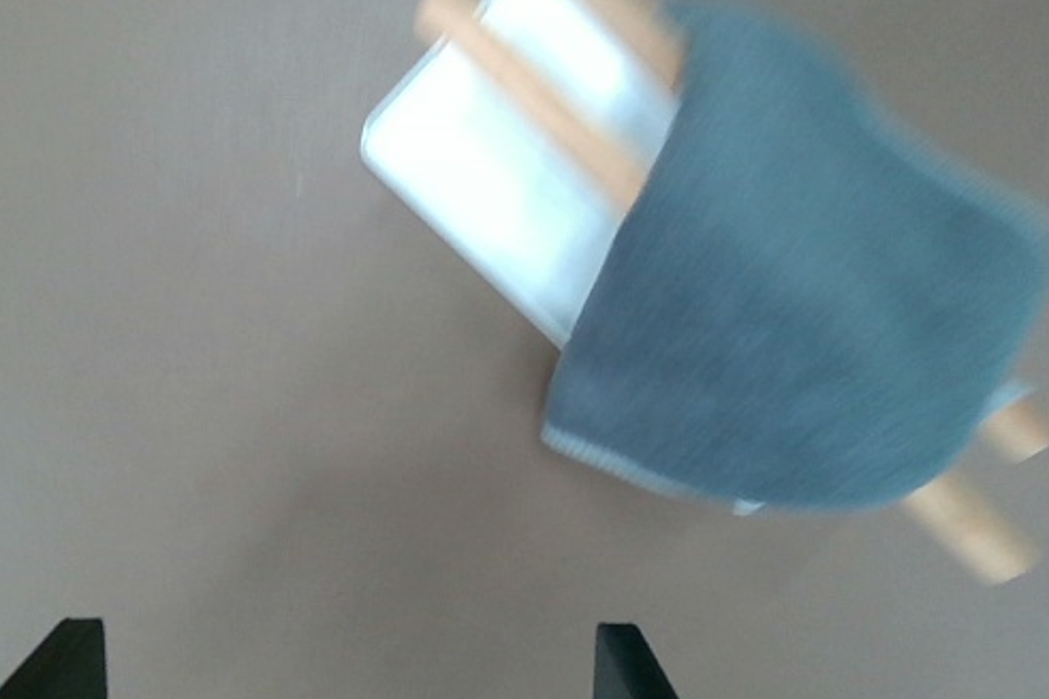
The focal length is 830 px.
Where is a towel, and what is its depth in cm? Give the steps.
Location: (812, 306)
Opposite edges: (621, 222), (1019, 347)
Size in the image = √((1019 − 621)² + (347 − 222)²) = 417 px
Physical size ≈ 12.0 cm
Distance from the camera = focal length × physical size ÷ size in the image = 830 × 12.0 ÷ 417 = 23.9 cm
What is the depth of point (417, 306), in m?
0.352
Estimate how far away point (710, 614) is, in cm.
37.6
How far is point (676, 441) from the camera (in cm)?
27.4
